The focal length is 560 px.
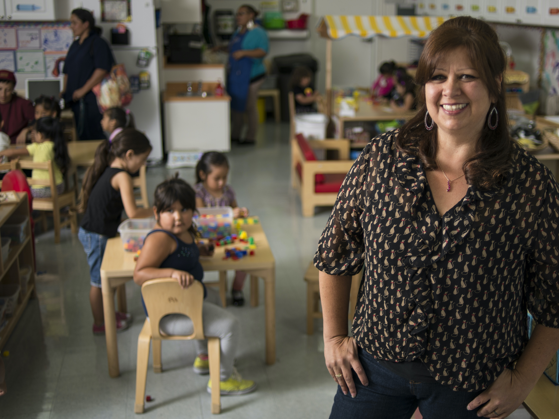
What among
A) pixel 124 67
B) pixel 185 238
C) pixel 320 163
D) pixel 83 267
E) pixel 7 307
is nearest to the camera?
pixel 185 238

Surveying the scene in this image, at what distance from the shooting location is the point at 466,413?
1.39 m

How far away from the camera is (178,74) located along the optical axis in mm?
7143

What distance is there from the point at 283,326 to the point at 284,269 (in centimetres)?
79

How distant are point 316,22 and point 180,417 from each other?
824 centimetres

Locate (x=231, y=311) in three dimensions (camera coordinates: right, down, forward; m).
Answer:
(-0.29, 0.63, 3.46)

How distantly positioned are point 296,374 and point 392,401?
4.80ft

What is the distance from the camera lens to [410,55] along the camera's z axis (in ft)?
31.2

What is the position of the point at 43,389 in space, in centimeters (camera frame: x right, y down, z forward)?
(-113, 87, 270)

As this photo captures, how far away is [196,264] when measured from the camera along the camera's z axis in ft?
8.47

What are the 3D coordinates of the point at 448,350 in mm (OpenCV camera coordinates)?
(397, 331, 1323)

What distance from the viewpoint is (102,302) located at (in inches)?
124

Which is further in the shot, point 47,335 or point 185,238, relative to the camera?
point 47,335

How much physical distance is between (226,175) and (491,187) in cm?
230

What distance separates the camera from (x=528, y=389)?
140 centimetres

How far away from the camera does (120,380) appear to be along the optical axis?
278 cm

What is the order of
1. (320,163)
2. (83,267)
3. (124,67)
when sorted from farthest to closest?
(124,67) > (320,163) > (83,267)

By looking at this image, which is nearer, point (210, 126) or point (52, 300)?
point (52, 300)

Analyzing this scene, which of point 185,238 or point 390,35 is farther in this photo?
point 390,35

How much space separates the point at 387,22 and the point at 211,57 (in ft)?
10.4

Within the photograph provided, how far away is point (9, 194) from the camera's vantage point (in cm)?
326

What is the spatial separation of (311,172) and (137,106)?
8.57ft

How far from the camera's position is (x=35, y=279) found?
373cm
